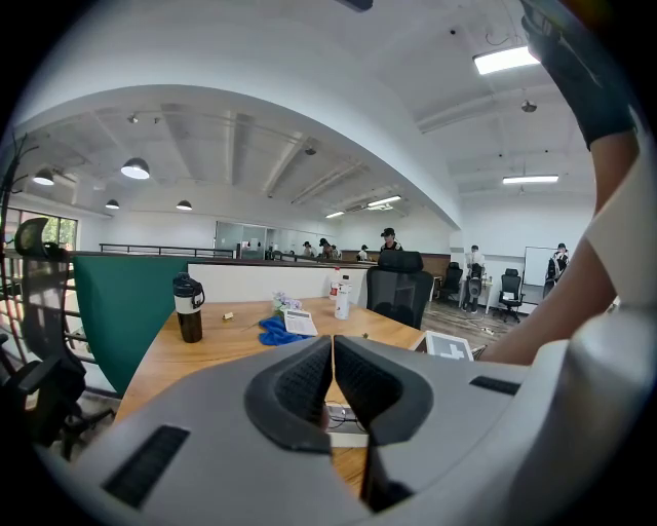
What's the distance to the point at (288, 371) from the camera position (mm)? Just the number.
65

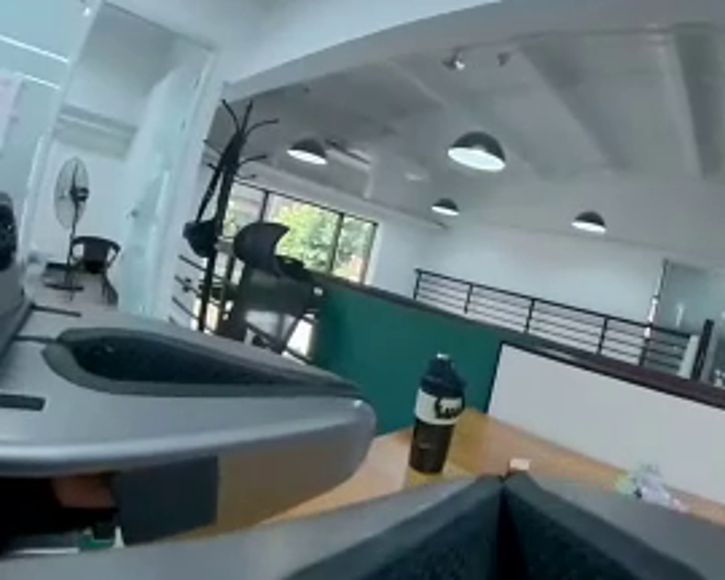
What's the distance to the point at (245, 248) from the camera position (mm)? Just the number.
1520

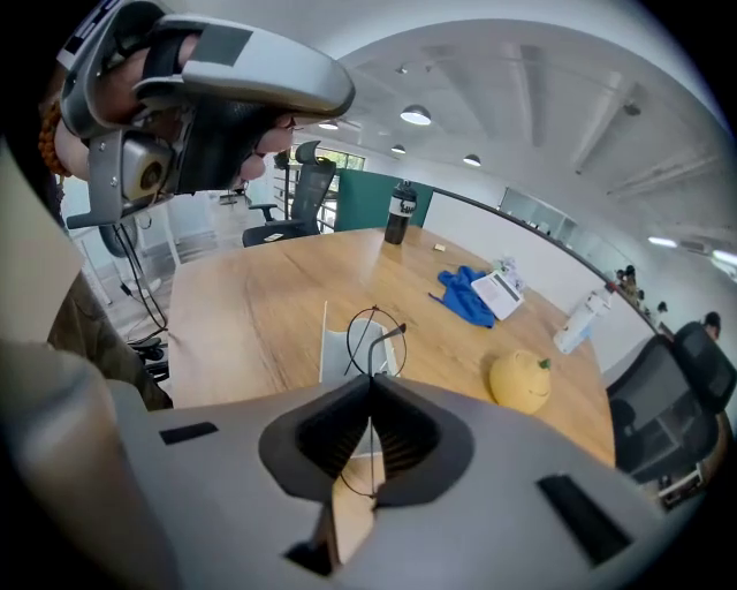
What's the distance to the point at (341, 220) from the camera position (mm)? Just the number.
1258

